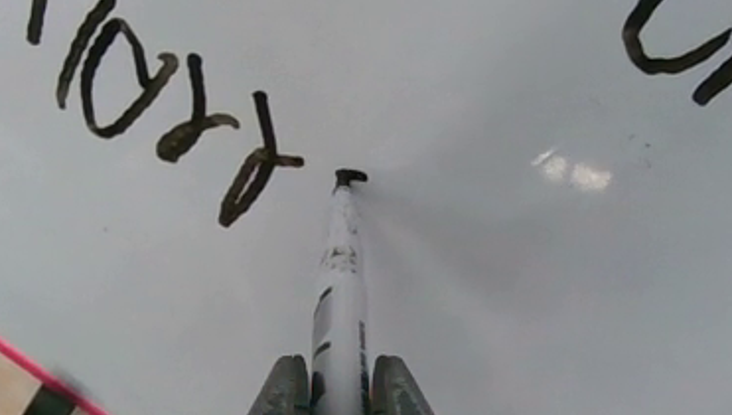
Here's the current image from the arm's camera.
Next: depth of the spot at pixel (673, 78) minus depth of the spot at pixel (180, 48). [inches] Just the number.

-1.4

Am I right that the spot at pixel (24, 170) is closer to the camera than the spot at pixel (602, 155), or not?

No.

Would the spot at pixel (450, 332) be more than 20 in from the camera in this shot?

No.

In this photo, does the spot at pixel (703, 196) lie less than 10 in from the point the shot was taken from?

Yes.

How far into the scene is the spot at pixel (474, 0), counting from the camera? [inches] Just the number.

6.2

